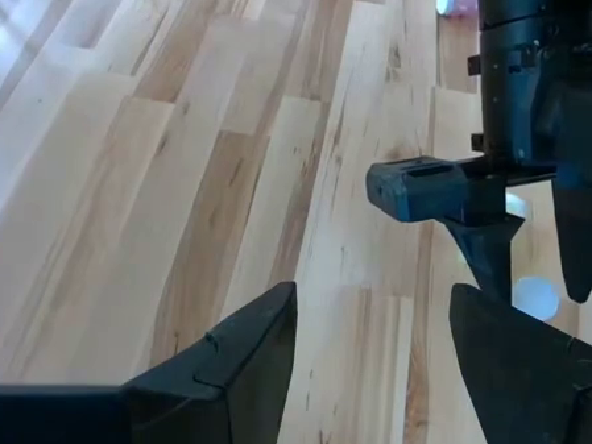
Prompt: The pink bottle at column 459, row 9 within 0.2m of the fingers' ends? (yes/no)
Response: no

